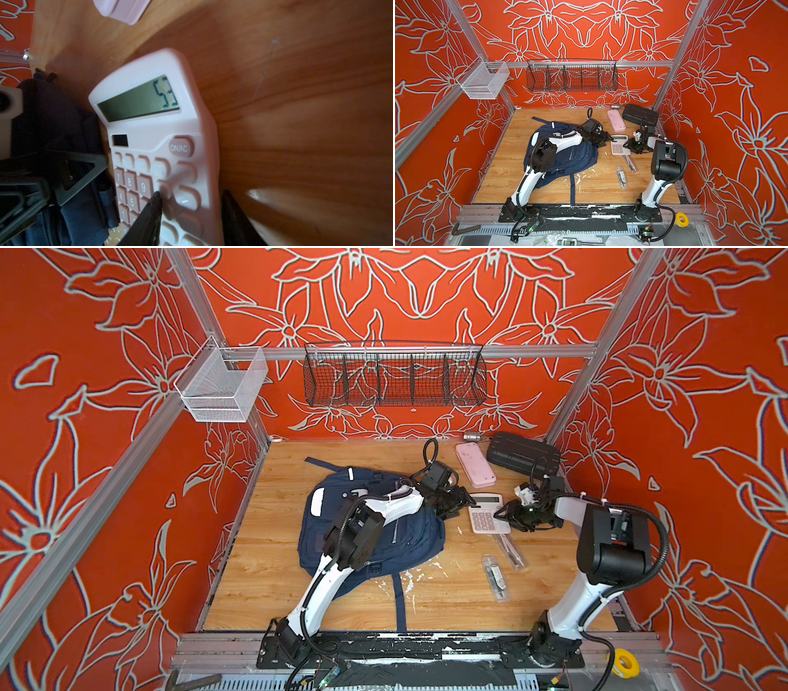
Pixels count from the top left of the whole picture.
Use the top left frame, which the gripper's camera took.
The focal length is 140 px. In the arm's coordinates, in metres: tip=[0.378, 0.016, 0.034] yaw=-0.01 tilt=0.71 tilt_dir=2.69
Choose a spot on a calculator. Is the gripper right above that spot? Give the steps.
Calculator: at (153, 132)
Where the gripper would land: (190, 197)
Gap right in the picture: about -0.021 m
Gap up in the picture: about 0.042 m
Picture right, in the arm's axes = (cos(yaw), sin(yaw)) = (cos(-0.01), sin(-0.01)) = (1.000, -0.010)
Picture up, in the arm's axes = (-sin(yaw), cos(yaw)) = (0.010, 1.000)
Move = gap right * picture right + gap up * picture up = -0.021 * (1.000, -0.010) + 0.042 * (0.010, 1.000) = (-0.021, 0.042) m
Target = tip + move = (0.378, 0.016) + (-0.021, 0.042) = (0.357, 0.058) m
Distance to move = sqrt((-0.021)^2 + 0.042^2) = 0.047 m
Lined up (within 0.02 m)? 0.047 >= 0.02, so no
